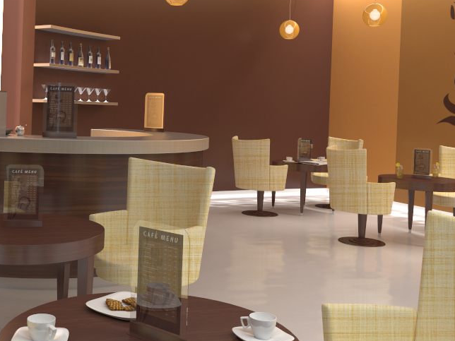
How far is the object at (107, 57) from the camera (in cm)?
826.2
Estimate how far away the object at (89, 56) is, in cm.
800.8
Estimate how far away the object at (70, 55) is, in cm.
773.8
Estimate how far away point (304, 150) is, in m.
8.69
